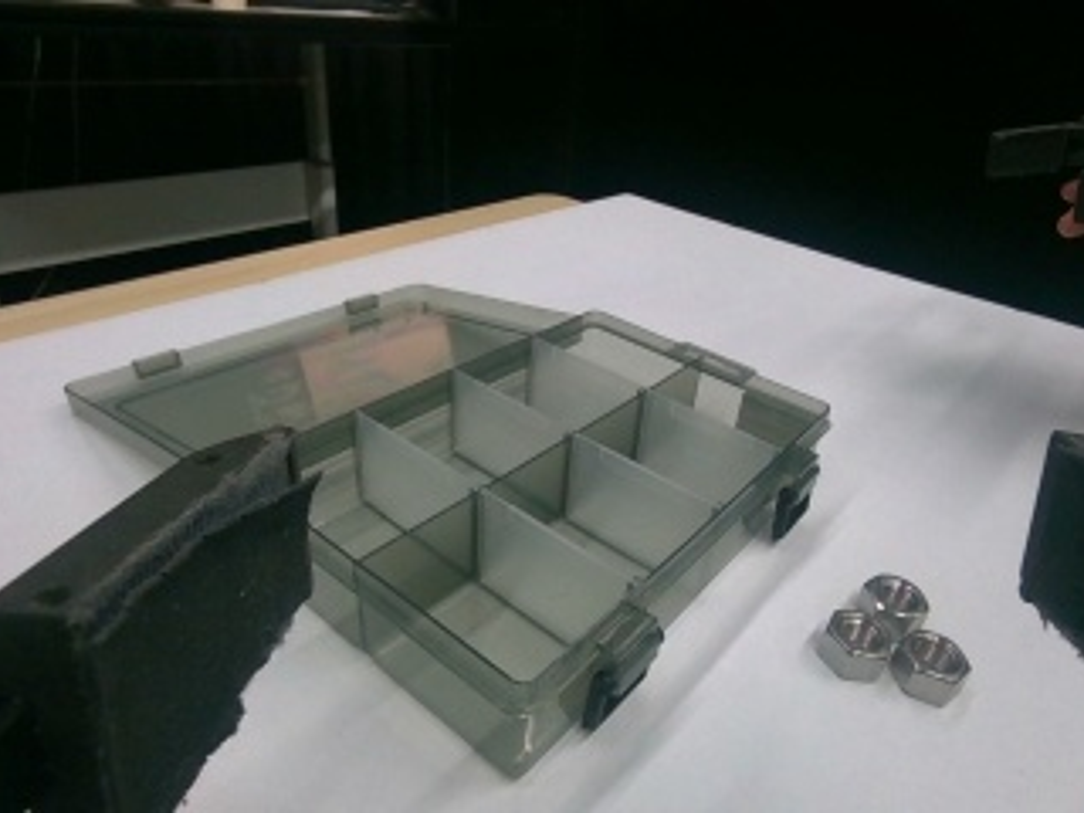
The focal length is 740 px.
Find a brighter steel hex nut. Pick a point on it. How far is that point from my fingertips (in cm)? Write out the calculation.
Where the fingertips would meet: at (666, 448), depth ≈ 11.2 cm
Brighter steel hex nut: at (892, 597), depth ≈ 26.4 cm
Ahead = object depth - fingertip depth = 26.4 - 11.2 = 15.2 cm
Right of the fingertips ≈ 9.6 cm
Down from the fingertips ≈ 6.3 cm
Total distance = √(ahead² + right² + down²) = √(15.2² + 9.6² + 6.3²) = 19.0 cm
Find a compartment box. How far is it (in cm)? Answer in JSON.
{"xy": [557, 462], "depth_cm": 26.6}
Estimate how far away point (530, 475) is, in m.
0.26
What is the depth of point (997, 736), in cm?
22.4
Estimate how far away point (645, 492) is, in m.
0.26
